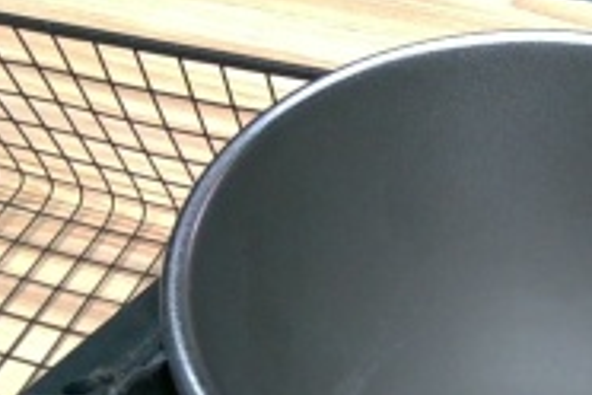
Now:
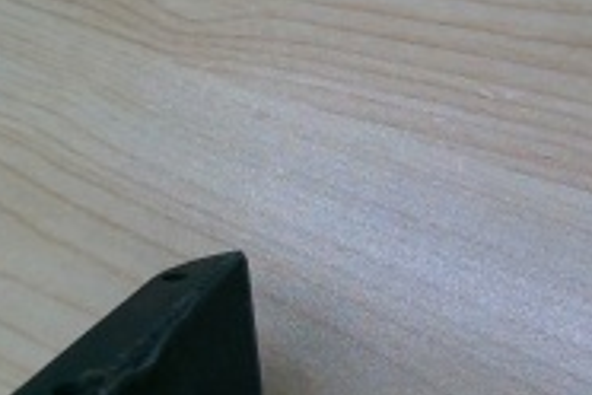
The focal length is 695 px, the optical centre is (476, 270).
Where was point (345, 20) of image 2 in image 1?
out of view
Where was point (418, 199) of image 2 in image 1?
out of view
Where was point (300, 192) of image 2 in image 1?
out of view
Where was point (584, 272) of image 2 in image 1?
out of view
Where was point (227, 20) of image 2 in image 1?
out of view
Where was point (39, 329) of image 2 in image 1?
out of view
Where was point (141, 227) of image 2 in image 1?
out of view
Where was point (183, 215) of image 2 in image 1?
out of view
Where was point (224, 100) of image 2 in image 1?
out of view
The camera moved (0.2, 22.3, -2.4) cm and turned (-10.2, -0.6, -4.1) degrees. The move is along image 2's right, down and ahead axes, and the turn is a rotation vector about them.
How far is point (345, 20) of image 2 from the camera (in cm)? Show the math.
Same point in image 1: out of view, so can't triangulate
Estimated depth ≈ 13.6 cm
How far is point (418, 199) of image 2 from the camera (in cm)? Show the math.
Same point in image 1: out of view, so can't triangulate
Estimated depth ≈ 11.7 cm
